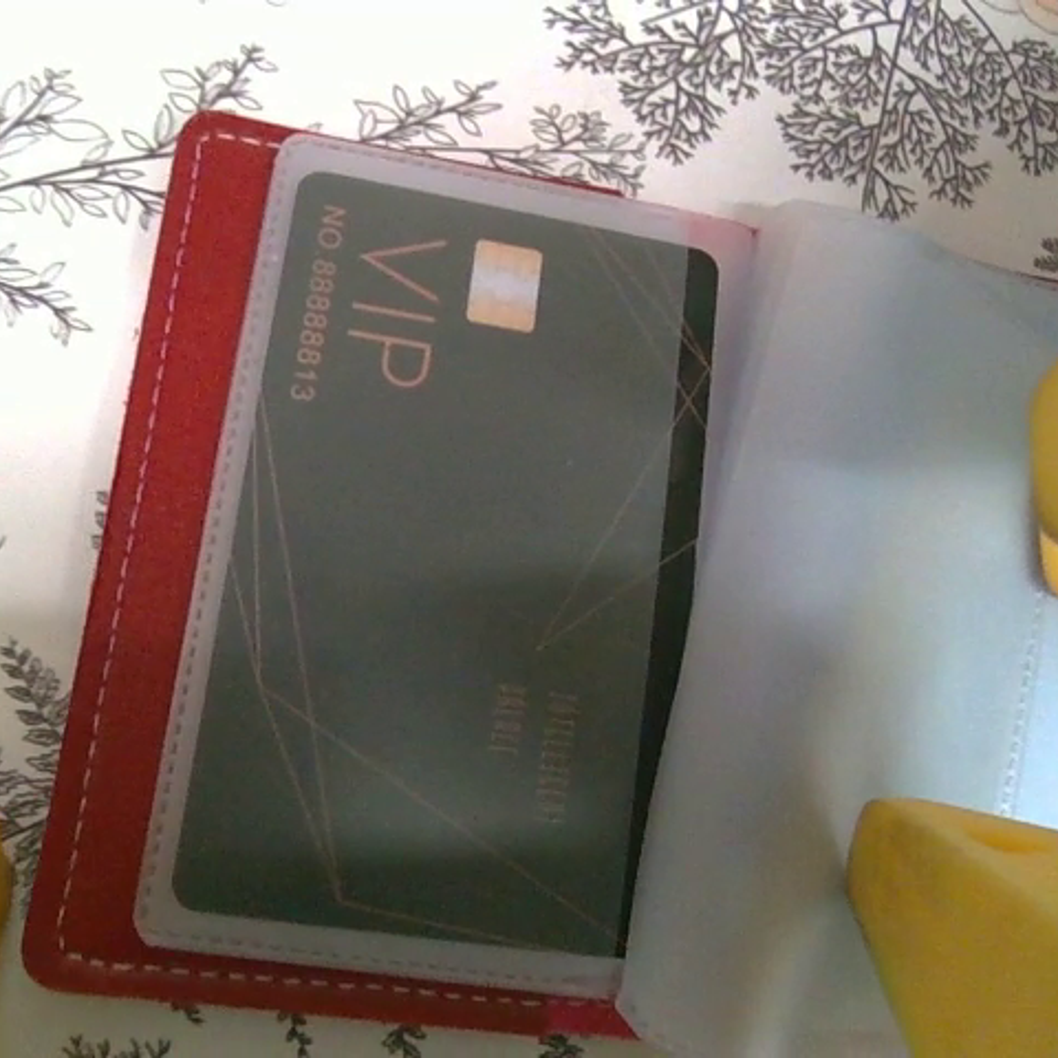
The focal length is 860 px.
The distance from the camera to the red card holder is 9.1 centimetres.
The span of the dark VIP card from edge to edge is 5.3 centimetres.
A string stretched from the red card holder at (x=82, y=946) to the wallet at (x=391, y=600) would measure 5.0 centimetres.
The wallet at (x=391, y=600) measures 6.8 centimetres across.
